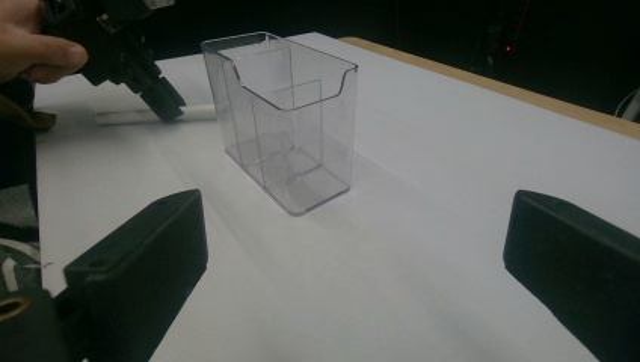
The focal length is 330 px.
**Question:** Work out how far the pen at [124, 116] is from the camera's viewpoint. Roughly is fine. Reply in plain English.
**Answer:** Roughly 366 mm.

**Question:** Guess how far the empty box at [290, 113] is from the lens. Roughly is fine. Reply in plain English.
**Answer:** Close to 197 mm.

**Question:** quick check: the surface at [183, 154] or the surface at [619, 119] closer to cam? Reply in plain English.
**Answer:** That would be the surface at [183, 154].

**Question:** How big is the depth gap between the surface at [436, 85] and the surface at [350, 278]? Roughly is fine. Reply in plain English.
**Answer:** Around 264 mm deeper.

